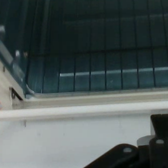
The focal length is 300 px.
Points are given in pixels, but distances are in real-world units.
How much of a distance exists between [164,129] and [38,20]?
404 millimetres

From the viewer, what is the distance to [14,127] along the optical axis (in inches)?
18.43

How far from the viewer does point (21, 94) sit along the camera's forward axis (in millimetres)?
432

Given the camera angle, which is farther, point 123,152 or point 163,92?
point 163,92

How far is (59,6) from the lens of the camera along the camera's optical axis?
54.7 cm

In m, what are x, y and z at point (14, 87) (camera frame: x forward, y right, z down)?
(0.415, -0.092, 0.005)

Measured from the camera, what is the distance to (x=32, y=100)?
0.44 m

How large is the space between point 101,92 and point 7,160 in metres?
0.16

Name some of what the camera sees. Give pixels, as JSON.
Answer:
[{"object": "wire rack", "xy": [144, 63]}]

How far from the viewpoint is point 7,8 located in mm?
416

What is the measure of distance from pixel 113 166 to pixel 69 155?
309mm

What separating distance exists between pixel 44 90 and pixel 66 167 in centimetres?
11.6

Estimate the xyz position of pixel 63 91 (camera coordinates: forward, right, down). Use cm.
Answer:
(45.4, -3.0, 1.1)

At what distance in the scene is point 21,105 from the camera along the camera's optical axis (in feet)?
1.44

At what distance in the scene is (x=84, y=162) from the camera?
414mm

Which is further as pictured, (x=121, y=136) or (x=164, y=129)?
(x=121, y=136)

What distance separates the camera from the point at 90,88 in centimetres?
45.1
